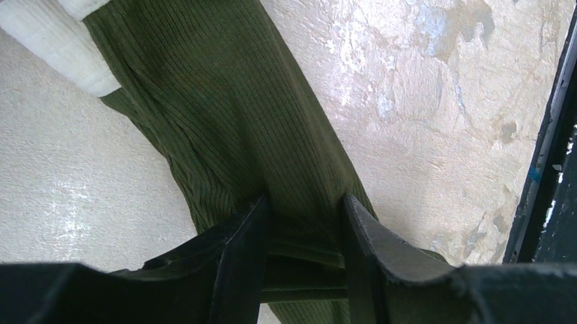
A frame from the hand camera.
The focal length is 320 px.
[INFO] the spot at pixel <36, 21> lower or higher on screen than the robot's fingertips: Higher.
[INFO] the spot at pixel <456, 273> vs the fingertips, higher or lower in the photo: Lower.
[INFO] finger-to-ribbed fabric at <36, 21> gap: 11.4 centimeters.
